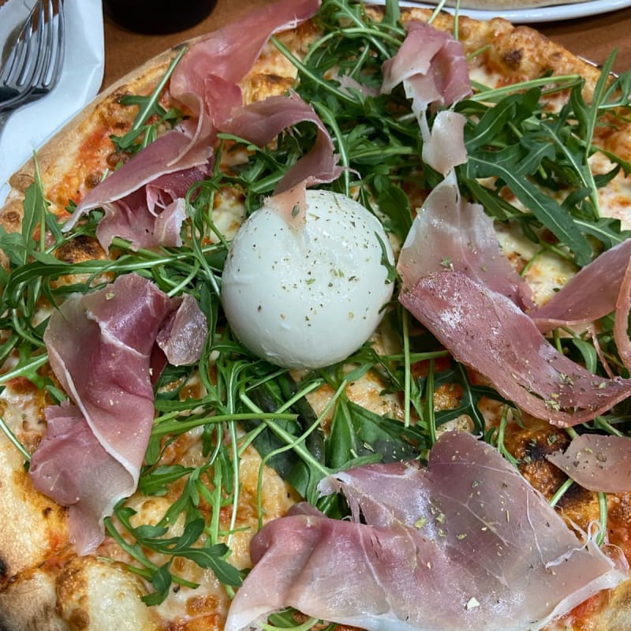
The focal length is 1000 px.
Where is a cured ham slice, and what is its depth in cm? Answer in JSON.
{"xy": [101, 399], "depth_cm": 44.7}
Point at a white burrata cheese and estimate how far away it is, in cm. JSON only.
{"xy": [307, 281], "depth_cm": 44.8}
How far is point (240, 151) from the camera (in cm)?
53.9
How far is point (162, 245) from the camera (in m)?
0.49
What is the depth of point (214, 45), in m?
0.55
